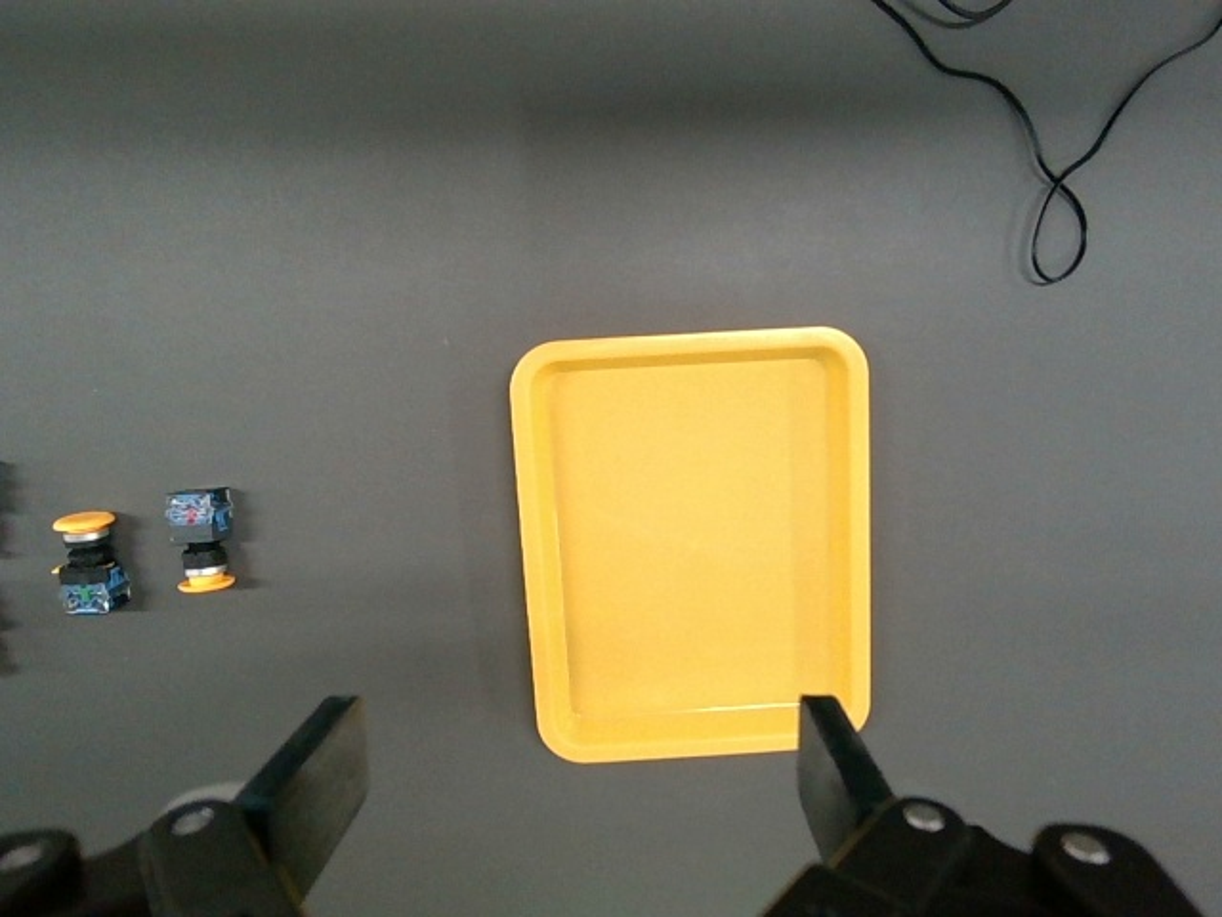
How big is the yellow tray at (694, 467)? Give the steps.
Physical span ≈ 33.3 cm
Edge pixels: (686, 334), (710, 754)
Apparent span = √((710 − 686)² + (754 − 334)²) = 421 px
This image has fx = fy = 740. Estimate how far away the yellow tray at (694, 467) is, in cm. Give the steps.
Distance from the camera = focal length × physical span ÷ apparent span = 740 × 33.3 ÷ 421 = 58.5 cm
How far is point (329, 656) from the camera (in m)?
0.607
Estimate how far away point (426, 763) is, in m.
0.621
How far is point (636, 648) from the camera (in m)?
0.604
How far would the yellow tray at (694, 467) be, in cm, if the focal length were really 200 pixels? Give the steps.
Distance from the camera = focal length × physical span ÷ apparent span = 200 × 33.3 ÷ 421 = 15.8 cm
